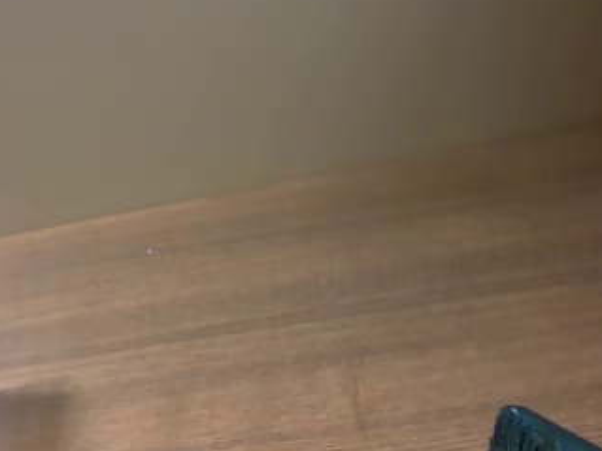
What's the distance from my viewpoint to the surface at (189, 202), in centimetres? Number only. 62.3
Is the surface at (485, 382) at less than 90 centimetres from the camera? yes
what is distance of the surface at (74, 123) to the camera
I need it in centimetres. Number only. 56.4
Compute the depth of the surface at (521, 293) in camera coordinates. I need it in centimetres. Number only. 43.4
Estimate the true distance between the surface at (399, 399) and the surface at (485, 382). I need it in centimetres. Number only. 5.0
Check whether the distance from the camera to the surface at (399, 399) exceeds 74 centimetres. no
